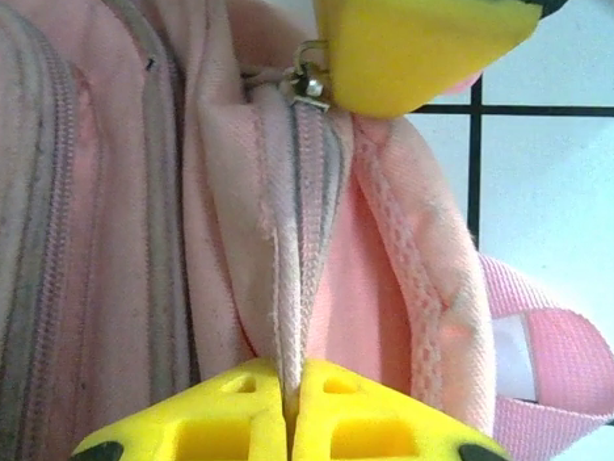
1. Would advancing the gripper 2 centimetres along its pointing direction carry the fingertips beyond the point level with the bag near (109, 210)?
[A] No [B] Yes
[A] No
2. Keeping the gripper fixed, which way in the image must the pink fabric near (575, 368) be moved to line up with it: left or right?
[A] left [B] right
[A] left
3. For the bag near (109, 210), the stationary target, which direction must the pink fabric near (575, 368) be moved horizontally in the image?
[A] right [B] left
[B] left
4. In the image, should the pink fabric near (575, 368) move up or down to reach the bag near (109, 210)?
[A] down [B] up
[B] up
